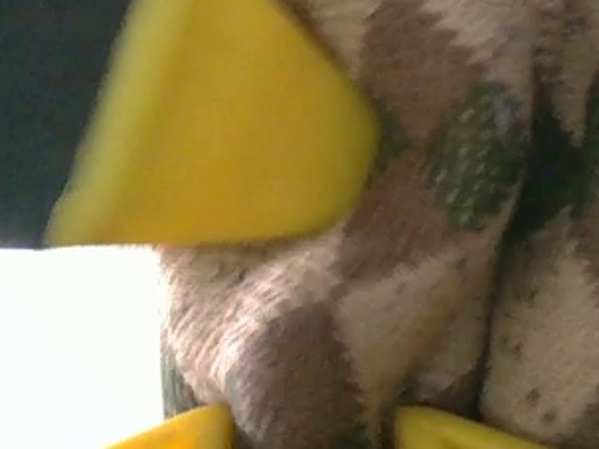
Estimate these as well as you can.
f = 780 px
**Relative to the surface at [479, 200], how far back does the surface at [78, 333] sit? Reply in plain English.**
Subtracting the depth of the surface at [479, 200] from that of the surface at [78, 333] gives 4.2 inches.

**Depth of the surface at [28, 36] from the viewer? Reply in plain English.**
Looking through the camera, the surface at [28, 36] is about 2.7 inches away.

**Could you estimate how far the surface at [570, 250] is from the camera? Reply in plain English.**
Looking through the camera, the surface at [570, 250] is about 3.4 inches away.

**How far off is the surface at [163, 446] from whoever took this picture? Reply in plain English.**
Along the camera's viewing axis, the surface at [163, 446] is 3.3 inches out.

